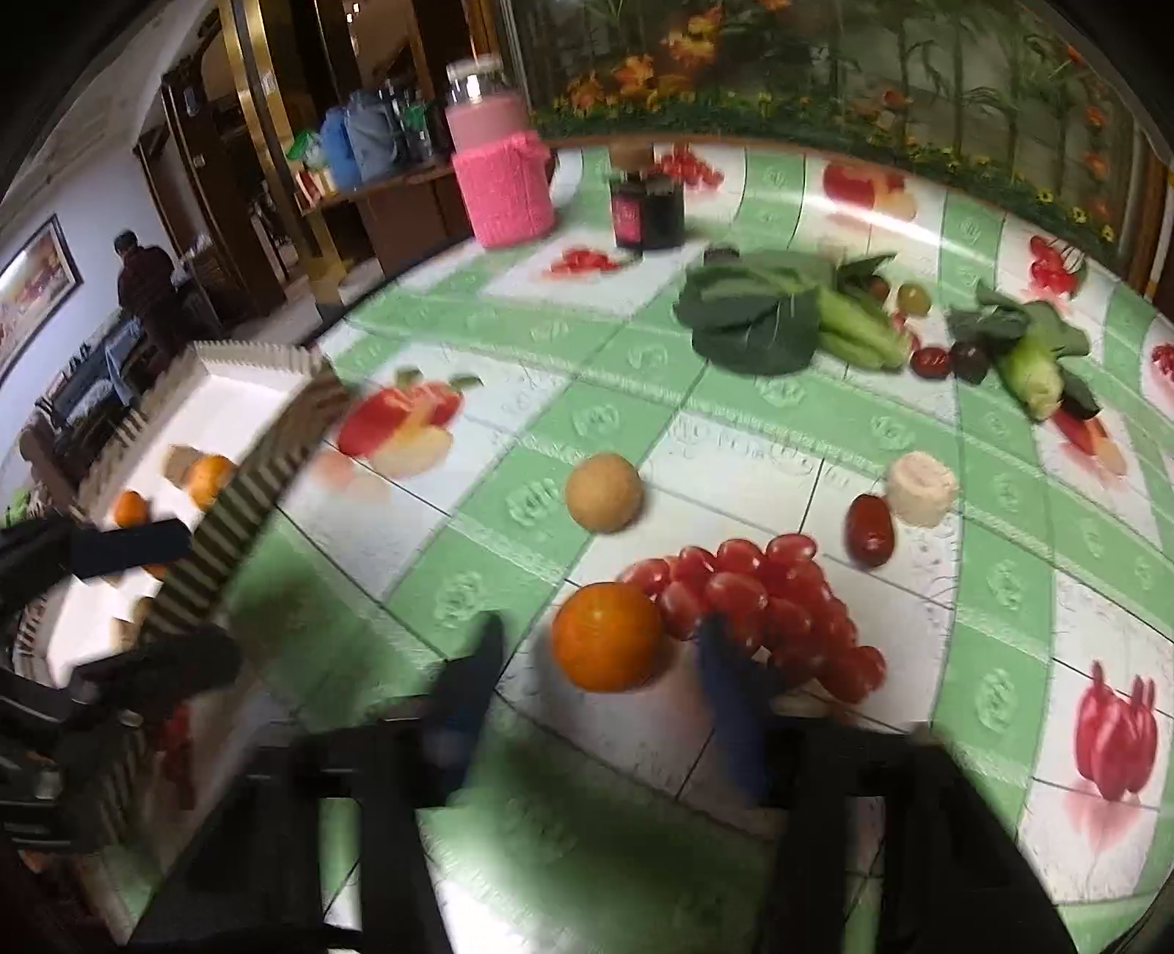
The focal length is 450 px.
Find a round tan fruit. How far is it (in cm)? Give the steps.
Position in the image: (604, 492)
Opposite edges: (568, 512), (641, 476)
Size in pixels = √((641 − 568)² + (512 − 476)²) = 81 px
Actual size ≈ 2.8 cm
Distance = focal length × actual size / size in pixels = 450 × 2.8 / 81 = 15.6 cm
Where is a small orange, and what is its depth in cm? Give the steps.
Position in the image: (606, 635)
Opposite edges: (555, 664), (662, 615)
Size in pixels = √((662 − 555)² + (664 − 615)²) = 118 px
Actual size ≈ 3.2 cm
Distance = focal length × actual size / size in pixels = 450 × 3.2 / 118 = 12.2 cm
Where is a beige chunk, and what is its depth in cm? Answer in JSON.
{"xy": [921, 489], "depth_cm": 13.6}
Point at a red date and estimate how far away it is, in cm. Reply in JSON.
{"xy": [868, 530], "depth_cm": 13.3}
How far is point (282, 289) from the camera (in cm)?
273.0
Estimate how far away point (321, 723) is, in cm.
12.8
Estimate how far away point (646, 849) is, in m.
0.099
